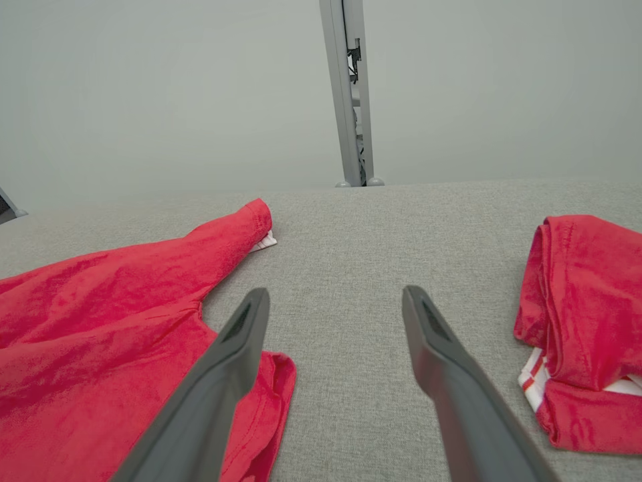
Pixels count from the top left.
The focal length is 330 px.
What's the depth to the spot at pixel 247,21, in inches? About 23.6 inches from the camera.
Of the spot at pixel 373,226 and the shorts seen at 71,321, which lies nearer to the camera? Should be the shorts seen at 71,321.
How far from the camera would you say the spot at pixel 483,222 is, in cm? About 32.2 centimeters.
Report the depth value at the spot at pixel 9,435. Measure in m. Somewhere near 0.199 meters.
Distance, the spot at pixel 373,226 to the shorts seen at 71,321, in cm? Looks like 28.0 centimeters.
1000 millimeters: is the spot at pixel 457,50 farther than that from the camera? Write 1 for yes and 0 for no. 0
